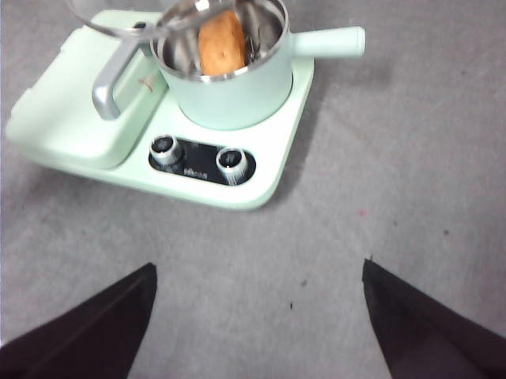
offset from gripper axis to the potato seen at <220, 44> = left 4.2 centimetres and up 7.7 centimetres
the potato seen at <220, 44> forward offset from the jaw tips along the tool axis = 31.1 centimetres
